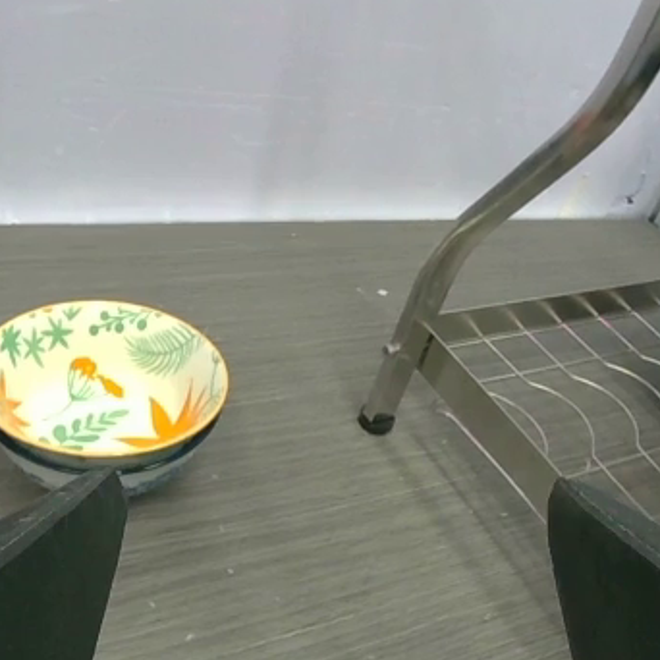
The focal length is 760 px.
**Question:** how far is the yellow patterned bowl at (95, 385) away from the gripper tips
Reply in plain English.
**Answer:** The yellow patterned bowl at (95, 385) lies roughly 11.9 inches from the fingertips.

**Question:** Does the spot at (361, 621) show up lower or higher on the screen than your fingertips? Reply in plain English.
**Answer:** The spot at (361, 621) is lower in the picture.

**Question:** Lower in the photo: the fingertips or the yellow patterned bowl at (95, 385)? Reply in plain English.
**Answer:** In the photo, the fingertips appear lower than the yellow patterned bowl at (95, 385).

